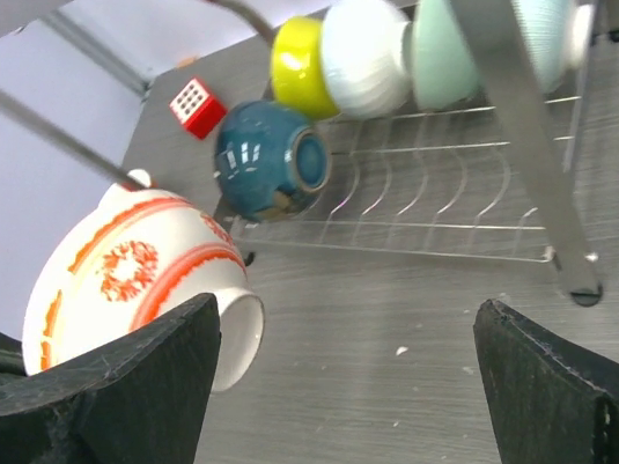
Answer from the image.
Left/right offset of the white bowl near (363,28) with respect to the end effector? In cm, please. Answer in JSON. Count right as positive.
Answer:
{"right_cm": 1.1}
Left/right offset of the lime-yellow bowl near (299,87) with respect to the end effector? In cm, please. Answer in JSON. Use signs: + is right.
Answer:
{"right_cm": -5.2}
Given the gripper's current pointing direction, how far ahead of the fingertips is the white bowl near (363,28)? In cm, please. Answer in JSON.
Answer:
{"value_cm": 35.5}
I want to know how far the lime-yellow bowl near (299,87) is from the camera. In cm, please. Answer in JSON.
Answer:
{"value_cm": 49.2}
